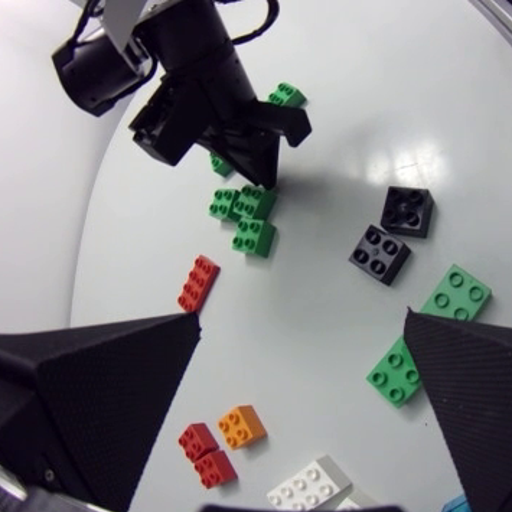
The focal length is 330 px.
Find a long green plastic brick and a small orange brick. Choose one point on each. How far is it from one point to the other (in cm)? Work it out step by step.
Long green plastic brick: pixel (251, 243), depth ~ 29.4 cm
Small orange brick: pixel (243, 430), depth ~ 23.5 cm
Offset in the image plane ~ 15.5 cm
Depth offset = 29.4 - 23.5 = 5.9 cm
Distance = sqrt(offset in the image plane**2 + depth offset**2) = sqrt(15.5**2 + 5.9**2) = 16.6 cm
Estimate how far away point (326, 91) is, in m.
0.336
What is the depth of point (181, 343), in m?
0.099
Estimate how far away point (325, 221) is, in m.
0.283
